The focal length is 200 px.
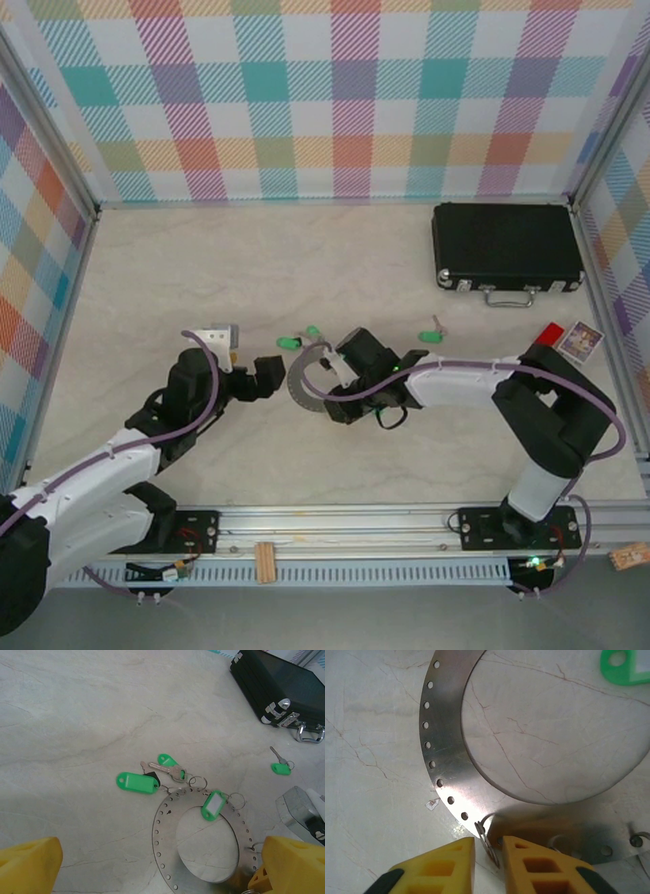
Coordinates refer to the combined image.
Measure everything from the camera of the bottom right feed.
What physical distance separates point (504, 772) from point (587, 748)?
3.8 centimetres

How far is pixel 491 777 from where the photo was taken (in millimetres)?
101

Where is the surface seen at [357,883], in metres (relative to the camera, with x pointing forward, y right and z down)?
(0.139, -0.090, 0.078)

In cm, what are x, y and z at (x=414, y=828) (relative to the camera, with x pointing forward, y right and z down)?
(12.0, -4.3, 3.3)

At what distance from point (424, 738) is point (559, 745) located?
73 millimetres

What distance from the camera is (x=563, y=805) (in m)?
0.09

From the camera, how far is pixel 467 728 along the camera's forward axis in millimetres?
105

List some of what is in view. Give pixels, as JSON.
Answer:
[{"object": "keyring", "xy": [487, 845]}]

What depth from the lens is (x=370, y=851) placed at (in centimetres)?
13.4

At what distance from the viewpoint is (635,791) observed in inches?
3.13

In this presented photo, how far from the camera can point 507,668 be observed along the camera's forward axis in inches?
3.79

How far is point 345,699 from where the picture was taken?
0.14m

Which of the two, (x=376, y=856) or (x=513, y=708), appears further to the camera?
(x=376, y=856)

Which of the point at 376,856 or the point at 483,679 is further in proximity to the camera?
the point at 376,856

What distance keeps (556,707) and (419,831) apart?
0.10 m

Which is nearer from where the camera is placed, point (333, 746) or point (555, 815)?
point (555, 815)

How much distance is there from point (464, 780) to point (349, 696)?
0.10 meters

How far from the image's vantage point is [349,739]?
0.14m
